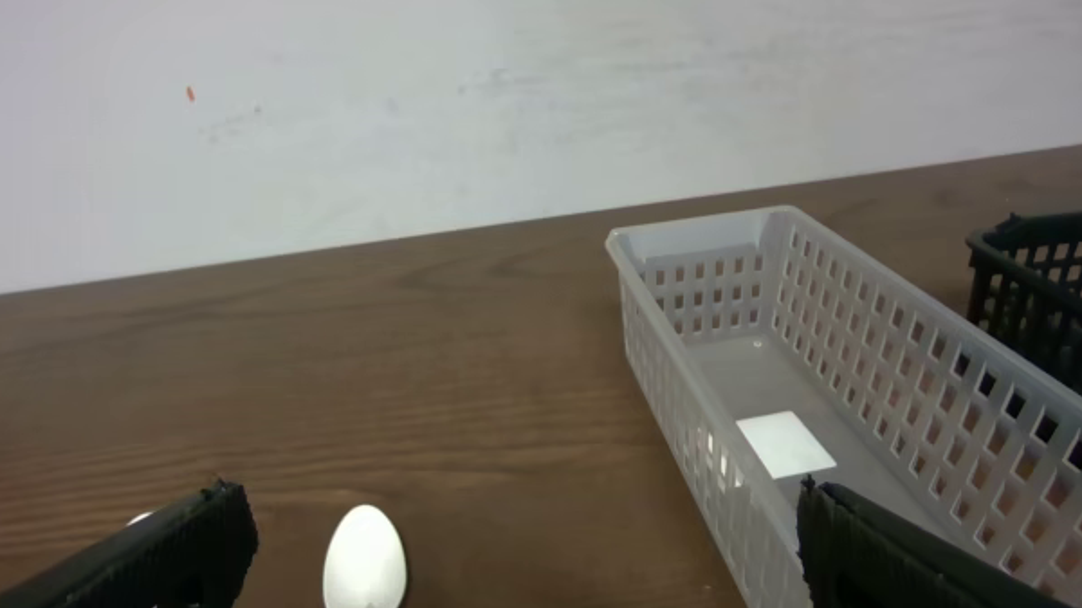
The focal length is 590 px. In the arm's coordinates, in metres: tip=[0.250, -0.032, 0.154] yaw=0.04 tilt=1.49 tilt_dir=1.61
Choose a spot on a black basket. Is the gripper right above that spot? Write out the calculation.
Black basket: pixel (1028, 307)
Going straight down, the gripper lands: below the image
Gap right in the image ≈ 0.277 m
Gap up in the image ≈ 0.211 m
Image right, in the arm's axes = (cos(yaw), sin(yaw)) = (cos(0.04), sin(0.04)) = (0.999, 0.040)
Image up, in the arm's axes = (-sin(yaw), cos(yaw)) = (-0.040, 0.999)
Move = gap right · image right + gap up · image up = 0.277 · (0.999, 0.040) + 0.211 · (-0.040, 0.999) = (0.268, 0.222) m
Target = tip + move = (0.250, -0.032) + (0.268, 0.222) = (0.518, 0.190) m
Length of the move = √(0.268² + 0.222²) = 0.348 m
Lined up (within 0.02 m)? 0.348 ≥ 0.02, so no
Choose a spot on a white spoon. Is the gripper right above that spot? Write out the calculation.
White spoon: pixel (363, 574)
Going straight down, the gripper lands: below the image
Gap right in the image ≈ -0.085 m
Gap up in the image ≈ 0.109 m
Image right, in the arm's axes = (cos(yaw), sin(yaw)) = (cos(0.04), sin(0.04)) = (0.999, 0.040)
Image up, in the arm's axes = (-sin(yaw), cos(yaw)) = (-0.040, 0.999)
Move = gap right · image right + gap up · image up = -0.085 · (0.999, 0.040) + 0.109 · (-0.040, 0.999) = (-0.089, 0.105) m
Target = tip + move = (0.250, -0.032) + (-0.089, 0.105) = (0.161, 0.073) m
Length of the move = √((-0.089)² + 0.105²) = 0.138 m
Lined up (within 0.02 m)? 0.138 ≥ 0.02, so no
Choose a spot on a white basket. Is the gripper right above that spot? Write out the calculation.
White basket: pixel (776, 325)
Going straight down, the gripper lands: below the image
Gap right in the image ≈ 0.171 m
Gap up in the image ≈ 0.281 m
Image right, in the arm's axes = (cos(yaw), sin(yaw)) = (cos(0.04), sin(0.04)) = (0.999, 0.040)
Image up, in the arm's axes = (-sin(yaw), cos(yaw)) = (-0.040, 0.999)
Move = gap right · image right + gap up · image up = 0.171 · (0.999, 0.040) + 0.281 · (-0.040, 0.999) = (0.160, 0.288) m
Target = tip + move = (0.250, -0.032) + (0.160, 0.288) = (0.410, 0.256) m
Length of the move = √(0.160² + 0.288²) = 0.329 m
Lined up (within 0.02 m)? 0.329 ≥ 0.02, so no
